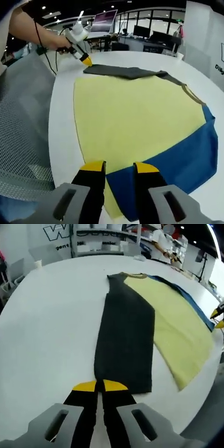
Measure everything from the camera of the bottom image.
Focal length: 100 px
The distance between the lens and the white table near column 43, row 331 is 16.6 cm.
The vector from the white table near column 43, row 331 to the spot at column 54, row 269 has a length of 51.4 cm.
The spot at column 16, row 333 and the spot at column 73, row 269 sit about 42.0 cm from each other.
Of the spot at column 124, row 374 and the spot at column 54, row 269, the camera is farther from the spot at column 54, row 269.
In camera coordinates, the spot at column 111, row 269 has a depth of 41.6 cm.
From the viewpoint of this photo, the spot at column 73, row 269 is 40.0 cm away.
